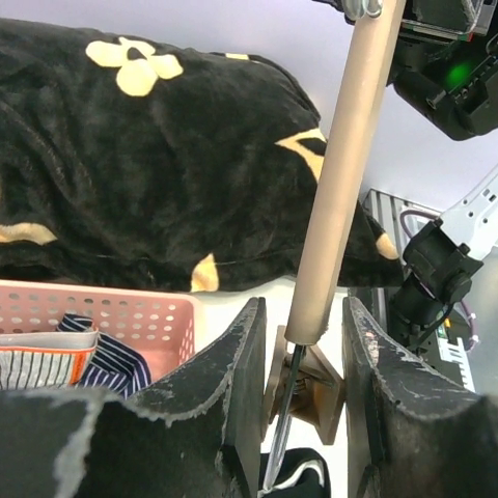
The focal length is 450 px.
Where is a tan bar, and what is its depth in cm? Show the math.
Position in the image: (374, 40)
Edges: (323, 165), (362, 174)
Apparent size = √((362 - 323)² + (174 - 165)²) = 40 px
Real size ≈ 1.2 cm
Depth = focal length · real size / apparent size = 450 · 1.2 / 40 = 13.5 cm
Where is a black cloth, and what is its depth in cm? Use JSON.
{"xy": [89, 156], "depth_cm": 41.8}
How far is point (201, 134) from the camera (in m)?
0.48
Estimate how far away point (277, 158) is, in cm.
51.0
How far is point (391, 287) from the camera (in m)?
0.64
